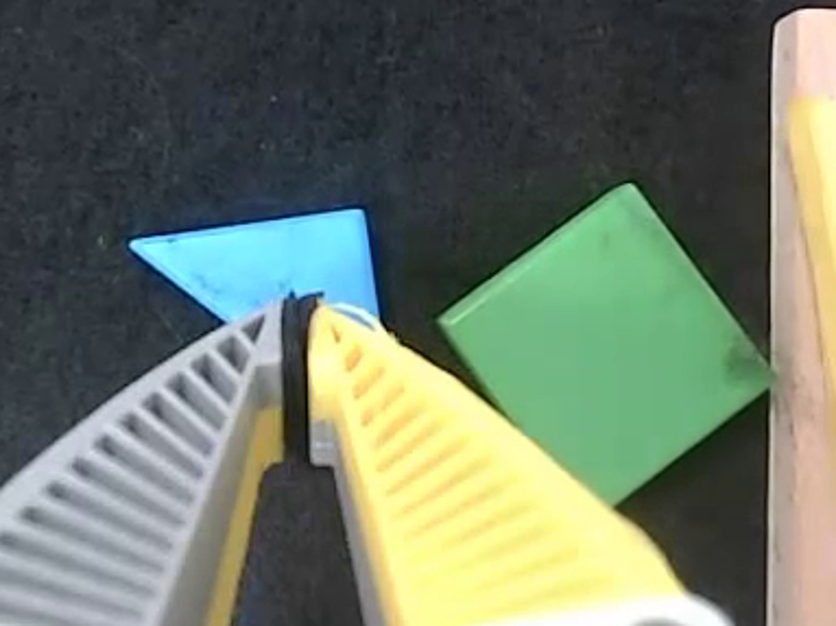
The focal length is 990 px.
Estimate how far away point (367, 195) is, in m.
0.150
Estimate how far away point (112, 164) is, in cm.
14.9
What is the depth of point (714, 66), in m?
0.154
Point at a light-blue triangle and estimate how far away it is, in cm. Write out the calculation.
Location: (271, 265)
Edge pixels: (176, 287), (371, 260)
Apparent size = sqrt((371 - 176)^2 + (287 - 260)^2) = 197 px
Real size ≈ 2.8 cm
Distance from the camera = focal length * real size / apparent size = 990 * 2.8 / 197 = 14.1 cm
